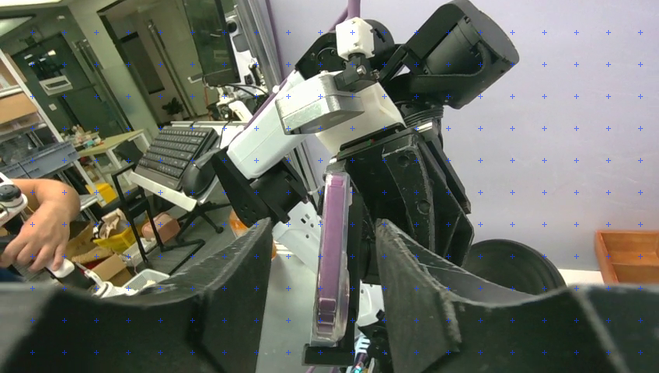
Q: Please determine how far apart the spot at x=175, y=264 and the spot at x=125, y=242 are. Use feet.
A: 1.8
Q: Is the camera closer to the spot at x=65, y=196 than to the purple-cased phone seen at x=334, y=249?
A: No.
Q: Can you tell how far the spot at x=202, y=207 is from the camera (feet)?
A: 10.1
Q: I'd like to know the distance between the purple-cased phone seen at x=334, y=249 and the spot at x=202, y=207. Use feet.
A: 10.4
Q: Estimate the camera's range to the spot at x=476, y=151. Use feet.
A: 2.1
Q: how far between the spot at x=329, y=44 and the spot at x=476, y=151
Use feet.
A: 1.5
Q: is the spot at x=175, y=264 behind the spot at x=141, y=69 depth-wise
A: No.
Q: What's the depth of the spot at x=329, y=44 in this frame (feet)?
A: 0.9
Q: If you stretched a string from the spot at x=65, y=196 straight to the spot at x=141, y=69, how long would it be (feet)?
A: 15.5
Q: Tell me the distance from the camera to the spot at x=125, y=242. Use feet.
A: 9.1
